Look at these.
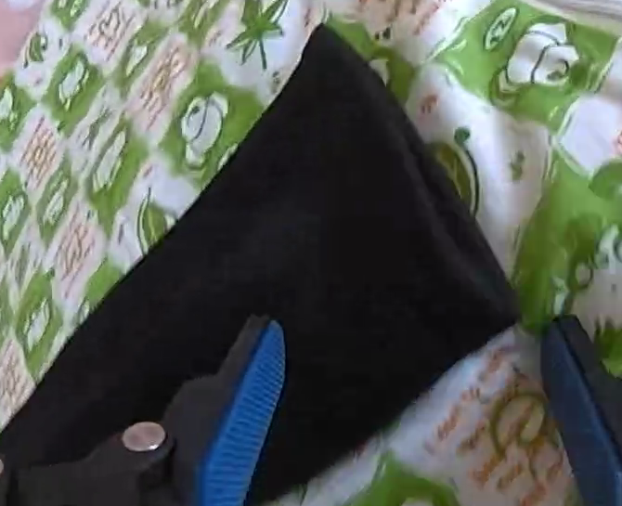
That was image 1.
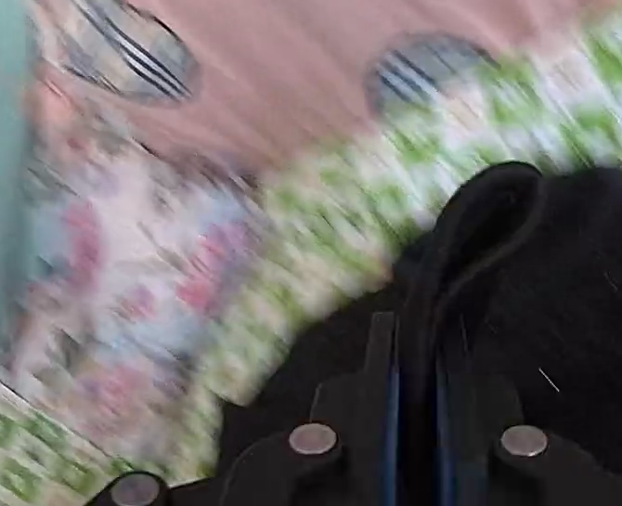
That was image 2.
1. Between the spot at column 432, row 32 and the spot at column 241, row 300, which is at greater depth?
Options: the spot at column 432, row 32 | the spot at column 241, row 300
the spot at column 241, row 300
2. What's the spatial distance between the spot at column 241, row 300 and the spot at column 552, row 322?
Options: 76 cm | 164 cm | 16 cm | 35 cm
35 cm
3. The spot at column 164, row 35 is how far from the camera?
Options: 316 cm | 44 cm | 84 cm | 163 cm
44 cm
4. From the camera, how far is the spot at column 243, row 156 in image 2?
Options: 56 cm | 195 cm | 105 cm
56 cm
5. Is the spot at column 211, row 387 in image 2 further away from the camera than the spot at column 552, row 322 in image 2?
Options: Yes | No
Yes
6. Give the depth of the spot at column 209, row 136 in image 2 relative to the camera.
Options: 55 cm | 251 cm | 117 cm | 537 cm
55 cm
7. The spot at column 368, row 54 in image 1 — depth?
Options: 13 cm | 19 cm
13 cm
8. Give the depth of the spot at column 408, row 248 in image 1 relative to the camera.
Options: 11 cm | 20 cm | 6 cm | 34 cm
11 cm
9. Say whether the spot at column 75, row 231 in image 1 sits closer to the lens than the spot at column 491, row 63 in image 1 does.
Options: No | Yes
No
